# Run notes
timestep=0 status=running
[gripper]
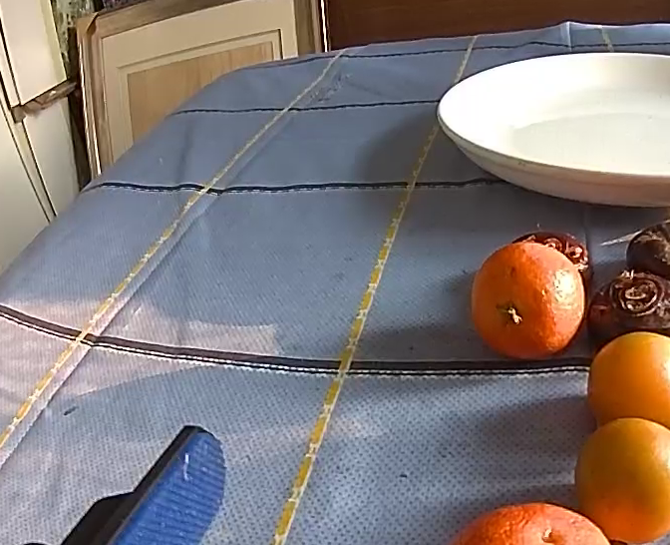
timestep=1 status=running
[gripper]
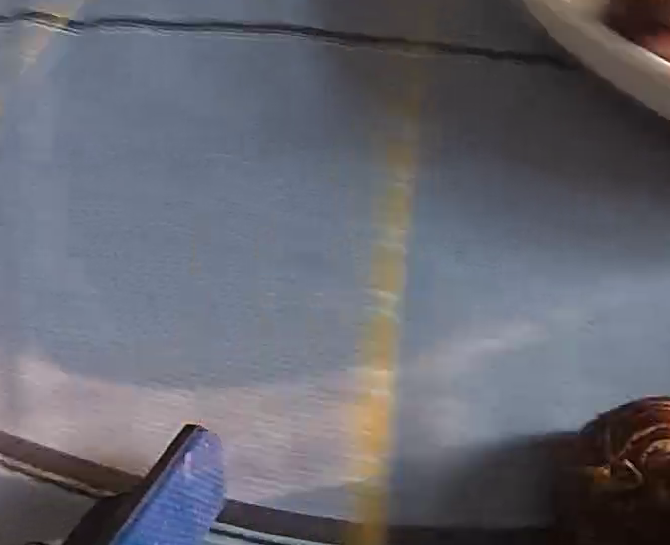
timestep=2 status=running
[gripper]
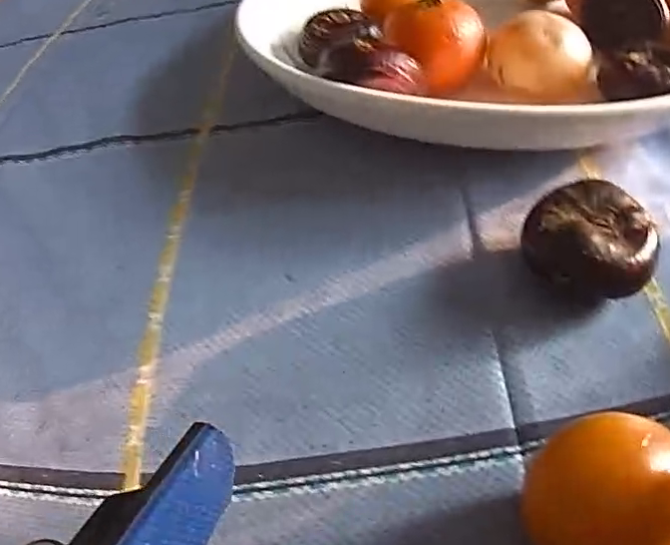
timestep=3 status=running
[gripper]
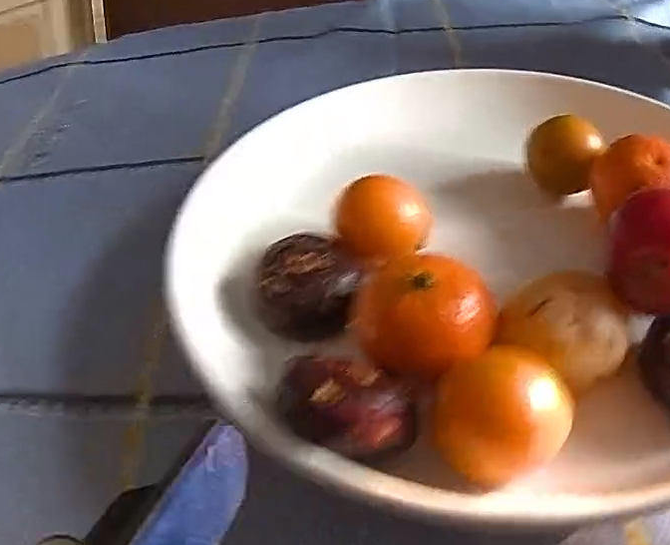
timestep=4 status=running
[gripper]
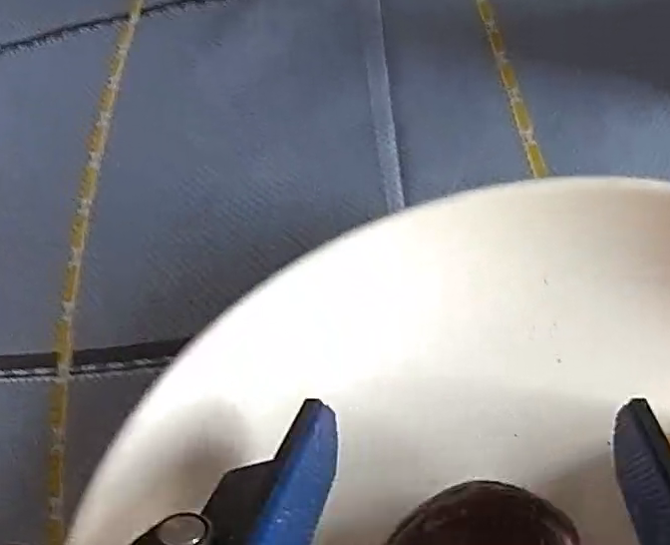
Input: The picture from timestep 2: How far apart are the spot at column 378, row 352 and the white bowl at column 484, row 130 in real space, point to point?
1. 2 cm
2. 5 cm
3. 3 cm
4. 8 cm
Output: 4
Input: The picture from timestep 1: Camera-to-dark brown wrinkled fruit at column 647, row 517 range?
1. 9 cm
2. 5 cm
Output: 1
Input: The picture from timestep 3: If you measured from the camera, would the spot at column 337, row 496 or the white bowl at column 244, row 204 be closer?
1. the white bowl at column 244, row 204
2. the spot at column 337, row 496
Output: 2
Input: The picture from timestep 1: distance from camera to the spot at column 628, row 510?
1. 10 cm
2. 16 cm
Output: 1
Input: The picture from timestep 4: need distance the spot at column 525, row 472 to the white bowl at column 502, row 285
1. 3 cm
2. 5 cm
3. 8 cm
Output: 2
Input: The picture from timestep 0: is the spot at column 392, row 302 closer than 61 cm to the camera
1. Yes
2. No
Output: 1
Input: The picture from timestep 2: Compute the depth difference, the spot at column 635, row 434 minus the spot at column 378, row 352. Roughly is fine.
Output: -7 cm.
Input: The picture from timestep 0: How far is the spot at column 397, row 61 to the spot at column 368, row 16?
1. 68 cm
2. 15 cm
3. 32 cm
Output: 1
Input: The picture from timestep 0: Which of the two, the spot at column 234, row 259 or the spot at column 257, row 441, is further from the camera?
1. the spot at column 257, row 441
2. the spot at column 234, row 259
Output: 2
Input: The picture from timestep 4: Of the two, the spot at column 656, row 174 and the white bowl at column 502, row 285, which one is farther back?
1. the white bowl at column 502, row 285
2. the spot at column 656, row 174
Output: 2
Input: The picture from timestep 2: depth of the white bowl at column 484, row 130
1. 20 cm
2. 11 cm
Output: 1
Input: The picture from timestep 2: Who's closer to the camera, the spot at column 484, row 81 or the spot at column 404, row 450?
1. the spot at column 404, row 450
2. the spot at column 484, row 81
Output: 1
